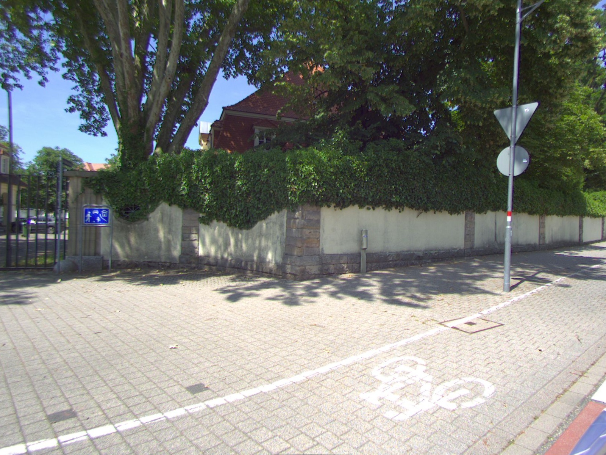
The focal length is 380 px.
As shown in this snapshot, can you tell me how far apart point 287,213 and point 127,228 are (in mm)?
5523

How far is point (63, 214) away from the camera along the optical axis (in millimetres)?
11544

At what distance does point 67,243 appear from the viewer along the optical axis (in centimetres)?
1140

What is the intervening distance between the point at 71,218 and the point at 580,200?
861 inches

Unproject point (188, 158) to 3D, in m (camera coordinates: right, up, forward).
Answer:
(-3.38, 1.97, 11.19)

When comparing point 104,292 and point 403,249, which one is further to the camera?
point 403,249

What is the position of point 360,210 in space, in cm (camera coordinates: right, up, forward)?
(152, 43, 983)

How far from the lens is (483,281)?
8243 mm

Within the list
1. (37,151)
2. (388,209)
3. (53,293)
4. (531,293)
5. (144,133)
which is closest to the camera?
(531,293)

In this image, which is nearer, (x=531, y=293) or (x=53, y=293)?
(x=531, y=293)

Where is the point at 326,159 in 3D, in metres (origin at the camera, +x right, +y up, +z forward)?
(0.57, 1.58, 9.00)

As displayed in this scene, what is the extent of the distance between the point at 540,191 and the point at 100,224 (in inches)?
634

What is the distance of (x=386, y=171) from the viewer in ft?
32.1

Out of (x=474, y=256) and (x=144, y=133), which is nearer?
(x=474, y=256)

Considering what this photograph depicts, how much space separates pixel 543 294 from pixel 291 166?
5749 mm

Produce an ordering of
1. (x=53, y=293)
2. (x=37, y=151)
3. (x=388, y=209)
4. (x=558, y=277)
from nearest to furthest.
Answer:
(x=53, y=293), (x=558, y=277), (x=388, y=209), (x=37, y=151)

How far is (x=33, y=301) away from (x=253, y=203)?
5.04 m

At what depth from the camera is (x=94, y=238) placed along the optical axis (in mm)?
11511

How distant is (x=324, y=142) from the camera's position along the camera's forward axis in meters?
9.84

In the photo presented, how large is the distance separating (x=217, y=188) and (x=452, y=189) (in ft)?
22.8

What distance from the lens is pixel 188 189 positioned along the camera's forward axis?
11.0 meters

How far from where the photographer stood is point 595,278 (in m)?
8.57

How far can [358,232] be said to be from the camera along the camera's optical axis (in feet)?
32.1
